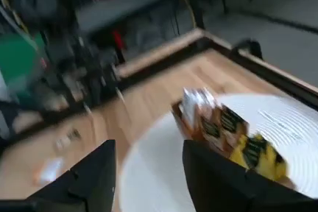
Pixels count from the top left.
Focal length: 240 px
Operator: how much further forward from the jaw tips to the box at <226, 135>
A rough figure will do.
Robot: 24 cm
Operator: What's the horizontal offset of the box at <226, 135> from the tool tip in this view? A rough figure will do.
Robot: right: 14 cm
